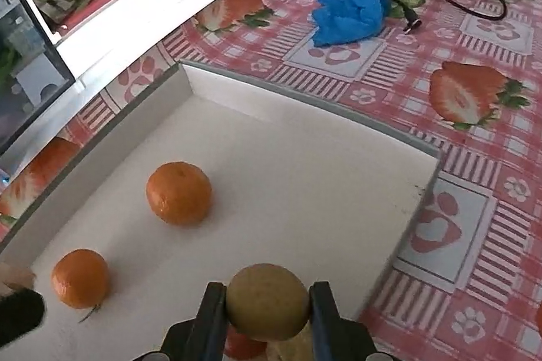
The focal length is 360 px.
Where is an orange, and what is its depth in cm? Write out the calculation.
Position in the image: (177, 188)
Opposite edges: (146, 193), (211, 193)
Size in the image = 211 - 146 = 65 px
Physical size ≈ 3.8 cm
Distance from the camera = focal length × physical size / size in the image = 360 × 3.8 / 65 = 21.0 cm
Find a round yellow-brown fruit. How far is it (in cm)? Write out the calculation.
Position in the image: (265, 300)
Opposite edges: (226, 302), (308, 302)
Size in the image = 308 - 226 = 82 px
Physical size ≈ 2.6 cm
Distance from the camera = focal length × physical size / size in the image = 360 × 2.6 / 82 = 11.4 cm
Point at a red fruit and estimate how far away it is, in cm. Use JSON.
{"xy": [240, 348], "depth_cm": 15.6}
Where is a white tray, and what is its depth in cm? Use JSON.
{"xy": [318, 191], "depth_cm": 21.3}
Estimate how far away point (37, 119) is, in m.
1.304
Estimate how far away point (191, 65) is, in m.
0.263
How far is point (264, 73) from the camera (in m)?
0.296
